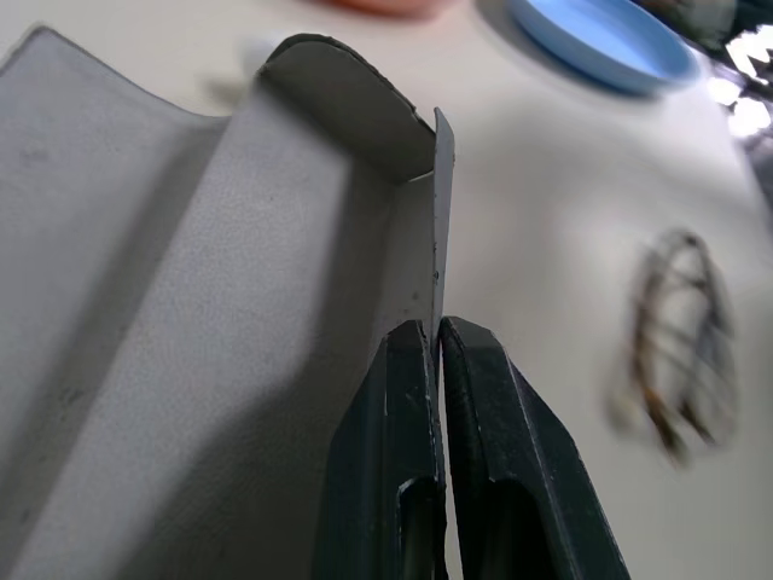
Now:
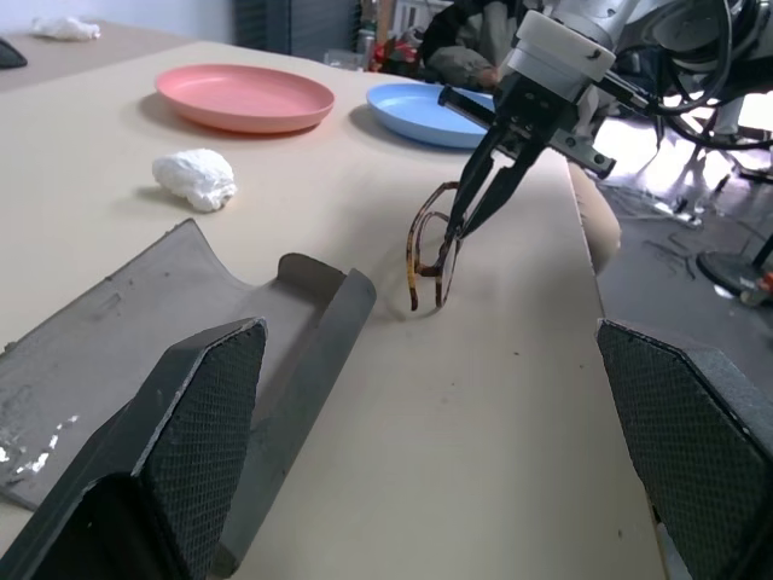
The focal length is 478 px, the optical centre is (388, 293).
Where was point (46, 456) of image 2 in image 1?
out of view
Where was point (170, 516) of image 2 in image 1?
on the gripper
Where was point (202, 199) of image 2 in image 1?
hidden
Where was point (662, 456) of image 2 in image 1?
on the gripper
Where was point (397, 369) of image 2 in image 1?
[659, 524]
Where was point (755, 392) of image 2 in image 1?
on the gripper
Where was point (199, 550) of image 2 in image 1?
on the gripper
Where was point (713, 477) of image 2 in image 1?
on the gripper
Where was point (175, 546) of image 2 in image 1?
on the gripper
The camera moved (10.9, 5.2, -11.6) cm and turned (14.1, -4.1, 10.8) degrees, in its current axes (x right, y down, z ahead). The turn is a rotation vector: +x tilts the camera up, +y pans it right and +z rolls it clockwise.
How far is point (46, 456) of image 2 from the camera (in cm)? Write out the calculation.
In image 1: out of view, so can't triangulate
Depth by eye ≈ 17.7 cm
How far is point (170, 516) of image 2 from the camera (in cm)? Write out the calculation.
In image 1: it moves with the camera, so can't triangulate
Depth by eye ≈ 6.1 cm
